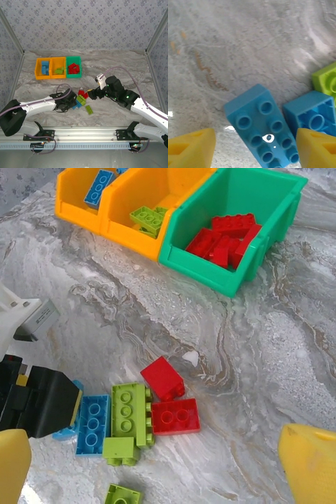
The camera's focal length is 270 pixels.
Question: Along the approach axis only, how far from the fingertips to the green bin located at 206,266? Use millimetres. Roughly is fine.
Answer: 284

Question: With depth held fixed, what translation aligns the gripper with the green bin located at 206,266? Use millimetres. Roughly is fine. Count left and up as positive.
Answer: -71, 4

